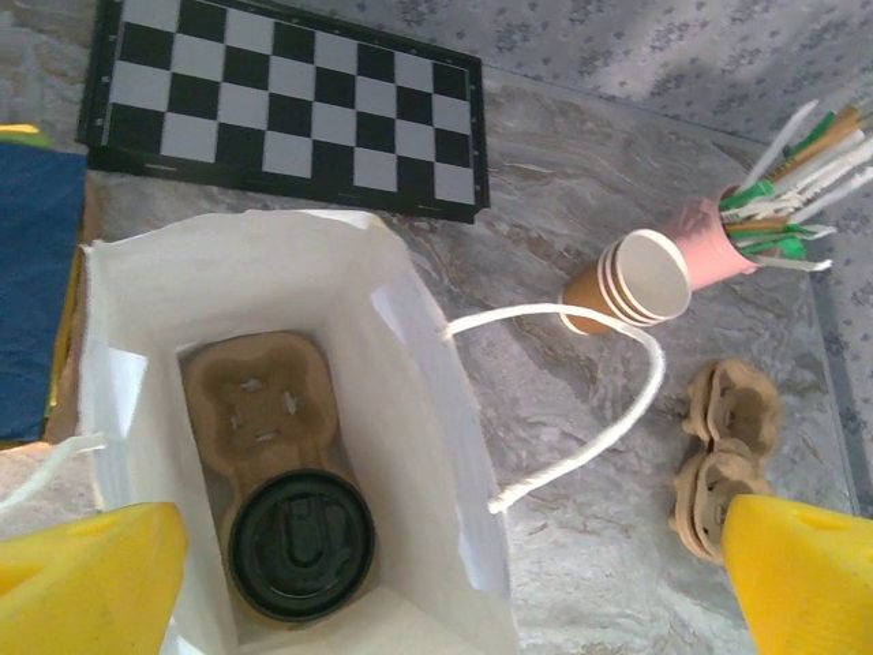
1. Measured horizontally, which side edge of the photo is a shorter distance from the black lid: left or right?
left
2. Placing a thin print of this photo face down on a lightbox and looking down through the paper, which side would the black lid appear on: left or right?
right
